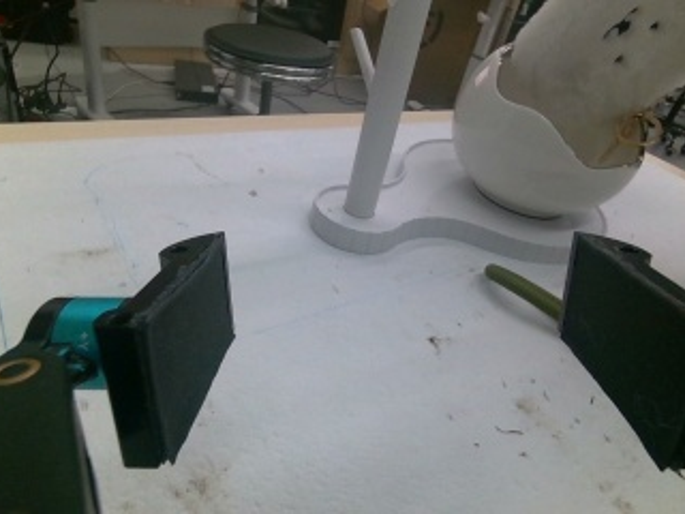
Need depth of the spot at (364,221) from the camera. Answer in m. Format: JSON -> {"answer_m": 0.285}
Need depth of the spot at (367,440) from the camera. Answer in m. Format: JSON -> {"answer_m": 0.181}
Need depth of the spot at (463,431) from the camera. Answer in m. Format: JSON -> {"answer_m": 0.193}
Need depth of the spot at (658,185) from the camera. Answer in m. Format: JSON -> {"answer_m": 0.499}
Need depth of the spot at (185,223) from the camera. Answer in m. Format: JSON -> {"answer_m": 0.270}
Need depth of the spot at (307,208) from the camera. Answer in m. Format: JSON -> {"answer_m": 0.309}
